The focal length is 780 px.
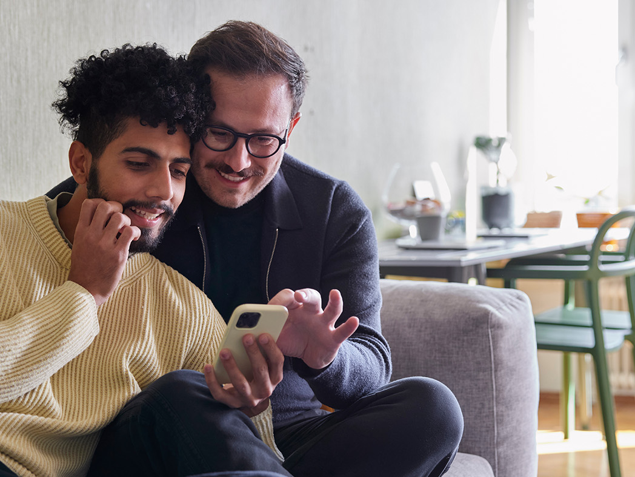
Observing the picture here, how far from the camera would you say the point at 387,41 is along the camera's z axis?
115 inches

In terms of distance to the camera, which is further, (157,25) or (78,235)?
(157,25)

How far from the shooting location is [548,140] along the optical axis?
4206mm

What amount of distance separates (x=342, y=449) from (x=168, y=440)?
27 centimetres

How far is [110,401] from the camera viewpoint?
1.13 meters

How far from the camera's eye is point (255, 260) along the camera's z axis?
1.41m

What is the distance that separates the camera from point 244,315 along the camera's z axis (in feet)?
3.36

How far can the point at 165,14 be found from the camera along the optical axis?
73.0 inches

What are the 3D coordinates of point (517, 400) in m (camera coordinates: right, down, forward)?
(0.40, 0.33, 1.58)

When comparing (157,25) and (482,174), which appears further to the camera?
(482,174)

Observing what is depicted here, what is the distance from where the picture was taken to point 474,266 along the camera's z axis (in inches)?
83.6

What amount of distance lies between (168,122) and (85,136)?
16 cm

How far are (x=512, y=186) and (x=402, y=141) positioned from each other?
1294 mm

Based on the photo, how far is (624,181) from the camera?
410 cm

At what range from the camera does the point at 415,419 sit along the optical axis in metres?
1.15

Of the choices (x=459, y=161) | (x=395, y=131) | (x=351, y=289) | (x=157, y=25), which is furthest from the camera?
(x=459, y=161)

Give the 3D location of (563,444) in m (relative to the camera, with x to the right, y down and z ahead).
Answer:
(0.97, 0.81, 3.08)

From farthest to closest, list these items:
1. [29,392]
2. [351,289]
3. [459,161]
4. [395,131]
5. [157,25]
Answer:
[459,161]
[395,131]
[157,25]
[351,289]
[29,392]

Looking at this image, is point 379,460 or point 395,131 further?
point 395,131

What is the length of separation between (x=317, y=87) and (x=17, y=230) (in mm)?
1431

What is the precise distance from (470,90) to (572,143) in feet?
2.70

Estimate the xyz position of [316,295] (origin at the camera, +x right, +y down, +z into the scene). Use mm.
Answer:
(-1, 78, 1071)

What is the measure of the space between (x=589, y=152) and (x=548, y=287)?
0.87 m
